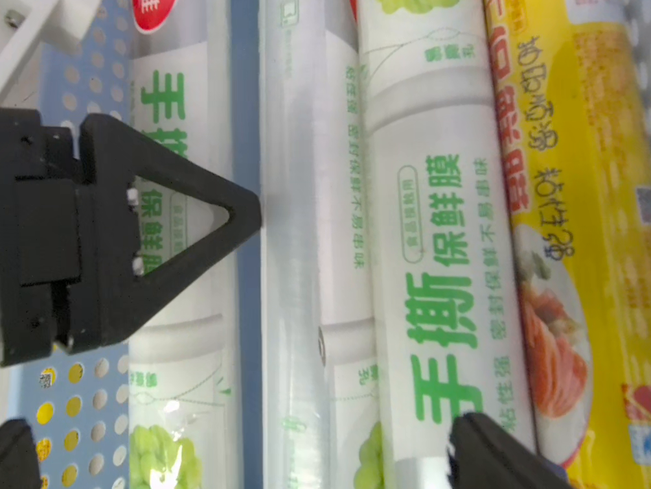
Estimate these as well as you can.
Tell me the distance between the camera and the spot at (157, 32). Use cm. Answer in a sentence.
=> The camera sees the spot at (157, 32) at a depth of 17.1 centimetres.
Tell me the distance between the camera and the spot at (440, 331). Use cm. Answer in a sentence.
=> The camera sees the spot at (440, 331) at a depth of 15.6 centimetres.
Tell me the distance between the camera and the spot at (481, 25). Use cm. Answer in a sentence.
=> The camera sees the spot at (481, 25) at a depth of 17.0 centimetres.
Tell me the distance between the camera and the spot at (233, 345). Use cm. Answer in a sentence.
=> The camera sees the spot at (233, 345) at a depth of 19.1 centimetres.
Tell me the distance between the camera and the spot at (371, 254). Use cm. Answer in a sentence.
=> The camera sees the spot at (371, 254) at a depth of 17.8 centimetres.
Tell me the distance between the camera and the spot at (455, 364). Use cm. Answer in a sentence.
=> The camera sees the spot at (455, 364) at a depth of 15.4 centimetres.
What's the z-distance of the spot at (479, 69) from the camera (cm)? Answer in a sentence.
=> The camera's distance to the spot at (479, 69) comes out to 16.6 centimetres.
